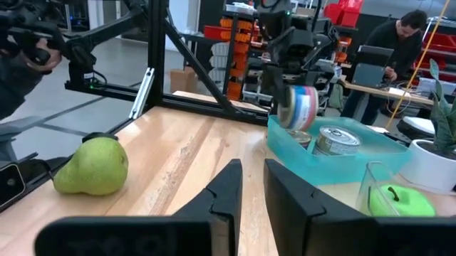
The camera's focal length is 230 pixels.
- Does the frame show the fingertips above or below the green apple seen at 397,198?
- The fingertips appear above the green apple seen at 397,198 in the frame.
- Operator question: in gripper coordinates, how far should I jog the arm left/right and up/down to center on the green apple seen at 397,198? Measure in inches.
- Shift 7.7 in right and 4.7 in down.
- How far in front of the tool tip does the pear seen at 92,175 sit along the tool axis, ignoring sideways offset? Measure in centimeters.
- 15.8 cm in the pointing direction.
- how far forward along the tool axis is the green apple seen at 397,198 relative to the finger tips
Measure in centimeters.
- 13.6 cm in the pointing direction.
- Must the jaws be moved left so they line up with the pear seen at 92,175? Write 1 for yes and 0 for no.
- 1
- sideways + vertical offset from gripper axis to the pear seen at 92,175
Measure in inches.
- Move 7.3 in left and 4.0 in down.
